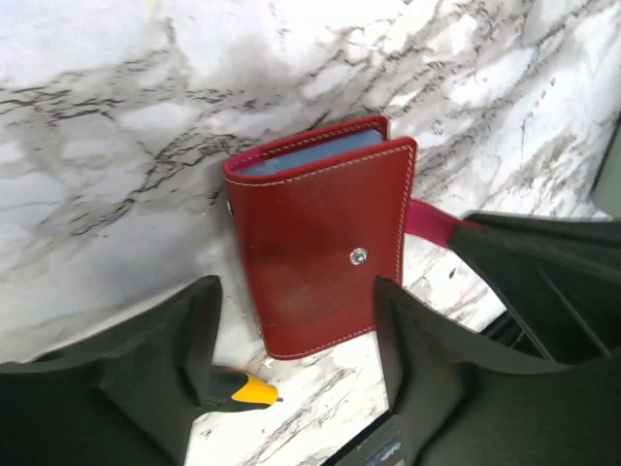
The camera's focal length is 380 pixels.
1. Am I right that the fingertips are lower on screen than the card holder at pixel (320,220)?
Yes.
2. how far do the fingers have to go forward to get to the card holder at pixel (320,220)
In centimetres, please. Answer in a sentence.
Ignoring sideways offset, the card holder at pixel (320,220) is ahead of the fingertips along the gripper's axis by 1.9 centimetres.
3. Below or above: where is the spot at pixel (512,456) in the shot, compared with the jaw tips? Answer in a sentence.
In the shot, the spot at pixel (512,456) is below the jaw tips.
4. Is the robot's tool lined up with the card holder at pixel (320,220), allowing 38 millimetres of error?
Yes
